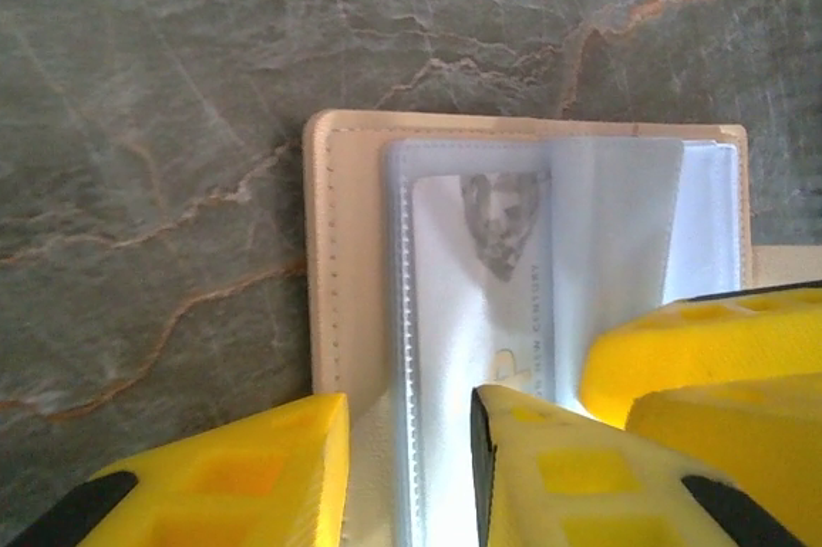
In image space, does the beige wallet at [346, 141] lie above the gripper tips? Yes.
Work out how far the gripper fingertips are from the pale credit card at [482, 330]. Roughly 26 mm.
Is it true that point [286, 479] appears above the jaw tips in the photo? No.
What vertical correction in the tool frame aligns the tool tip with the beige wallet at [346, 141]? Shift 41 mm up to line up.
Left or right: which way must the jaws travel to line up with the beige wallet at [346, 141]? Left.
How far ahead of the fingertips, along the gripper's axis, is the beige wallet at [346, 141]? Roughly 21 mm ahead of the tips.
